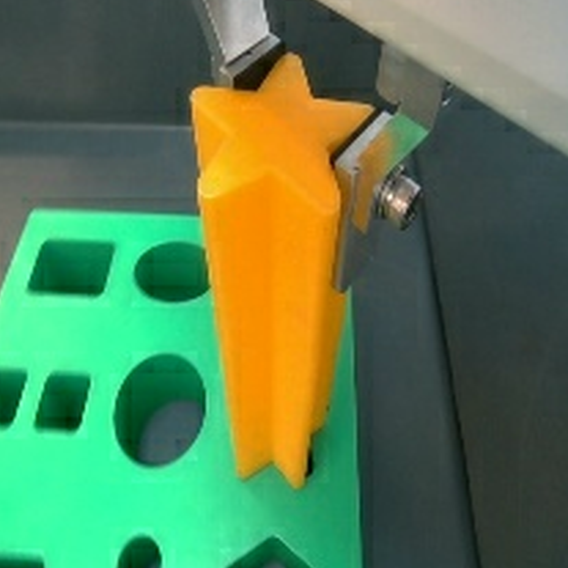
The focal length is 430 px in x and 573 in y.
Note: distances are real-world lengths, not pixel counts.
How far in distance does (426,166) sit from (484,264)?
0.349 feet

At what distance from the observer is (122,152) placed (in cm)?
41.1

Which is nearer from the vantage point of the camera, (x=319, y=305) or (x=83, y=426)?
(x=319, y=305)

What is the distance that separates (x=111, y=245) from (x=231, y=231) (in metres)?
0.21

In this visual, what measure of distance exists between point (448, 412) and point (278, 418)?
165mm

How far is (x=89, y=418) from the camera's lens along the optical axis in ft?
0.78

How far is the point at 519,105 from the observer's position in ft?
0.24

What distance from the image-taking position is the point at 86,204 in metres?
0.38

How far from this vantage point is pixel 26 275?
0.927 feet

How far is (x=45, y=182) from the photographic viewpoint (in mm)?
394

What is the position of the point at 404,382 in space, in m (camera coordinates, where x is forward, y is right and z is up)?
(0.305, 0.086, -0.053)

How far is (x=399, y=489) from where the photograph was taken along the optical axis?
0.891ft

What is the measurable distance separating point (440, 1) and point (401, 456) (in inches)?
9.72

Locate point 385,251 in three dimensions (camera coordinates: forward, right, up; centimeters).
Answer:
(35.9, 8.4, 2.0)

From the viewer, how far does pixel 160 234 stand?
298mm

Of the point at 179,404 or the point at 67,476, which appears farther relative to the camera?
the point at 179,404

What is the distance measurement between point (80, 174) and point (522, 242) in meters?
0.37

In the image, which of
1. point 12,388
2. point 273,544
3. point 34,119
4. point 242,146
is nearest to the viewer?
point 242,146

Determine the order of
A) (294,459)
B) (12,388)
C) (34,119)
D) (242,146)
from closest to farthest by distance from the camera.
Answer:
1. (242,146)
2. (294,459)
3. (12,388)
4. (34,119)

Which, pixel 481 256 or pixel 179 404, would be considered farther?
pixel 481 256

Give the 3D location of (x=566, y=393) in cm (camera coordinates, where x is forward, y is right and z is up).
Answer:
(23.9, 15.9, -4.6)

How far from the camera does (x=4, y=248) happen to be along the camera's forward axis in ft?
1.17

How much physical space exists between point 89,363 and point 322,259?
0.628 feet
